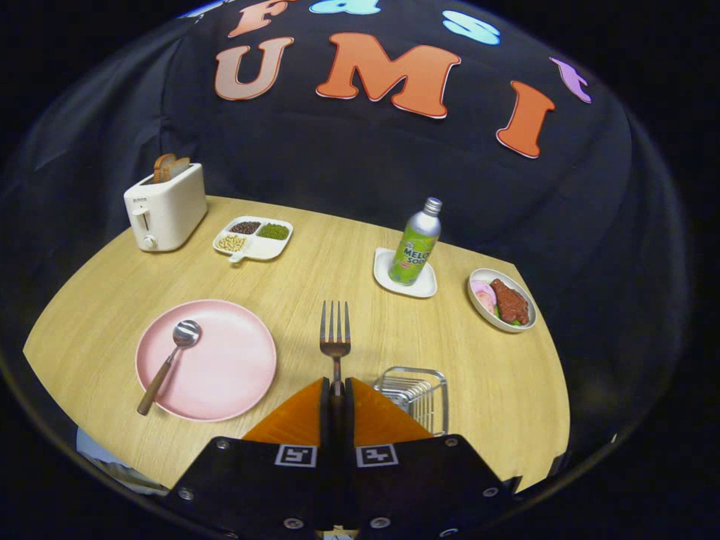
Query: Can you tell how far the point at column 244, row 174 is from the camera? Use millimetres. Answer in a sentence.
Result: From the viewpoint of this photo, the point at column 244, row 174 is 690 mm away.
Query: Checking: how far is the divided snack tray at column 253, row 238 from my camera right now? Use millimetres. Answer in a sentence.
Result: Relative to the camera, the divided snack tray at column 253, row 238 sits at a depth of 483 mm.
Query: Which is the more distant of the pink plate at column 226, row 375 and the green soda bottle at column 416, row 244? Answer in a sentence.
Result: When the pink plate at column 226, row 375 and the green soda bottle at column 416, row 244 are compared by camera distance, the farther is the green soda bottle.
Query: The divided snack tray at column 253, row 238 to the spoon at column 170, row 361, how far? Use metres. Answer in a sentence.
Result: The divided snack tray at column 253, row 238 and the spoon at column 170, row 361 sit about 0.339 m from each other.
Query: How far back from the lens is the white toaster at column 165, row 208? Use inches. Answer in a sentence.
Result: From where the picture was taken, the white toaster at column 165, row 208 is about 13.4 in away.
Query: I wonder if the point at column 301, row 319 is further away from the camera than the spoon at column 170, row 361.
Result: Yes
